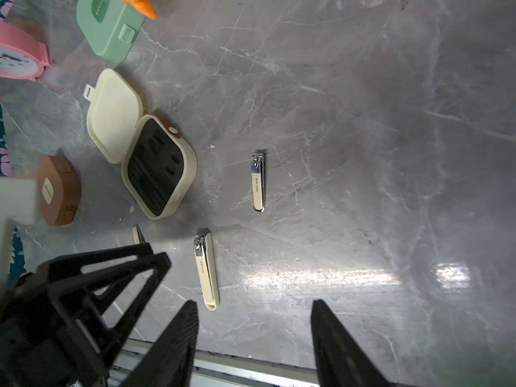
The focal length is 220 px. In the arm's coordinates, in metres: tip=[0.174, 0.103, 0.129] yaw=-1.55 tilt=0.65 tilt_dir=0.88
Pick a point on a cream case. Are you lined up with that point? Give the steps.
Cream case: pixel (115, 114)
Going straight down, the gripper lands at: (311, 242)
Gap right in the picture ~ -0.298 m
Gap up in the picture ~ 0.145 m
Picture right, in the arm's axes = (cos(yaw), sin(yaw)) = (cos(-1.55), sin(-1.55)) = (0.021, -1.000)
Picture up, in the arm's axes = (-sin(yaw), cos(yaw)) = (1.000, 0.021)
Move = gap right * picture right + gap up * picture up = -0.298 * (0.021, -1.000) + 0.145 * (1.000, 0.021) = (0.139, 0.301) m
Target = tip + move = (0.174, 0.103) + (0.139, 0.301) = (0.313, 0.404) m
Distance to move = sqrt(0.139**2 + 0.301**2) = 0.332 m
Lined up (within 0.02 m)? 0.332 >= 0.02, so no
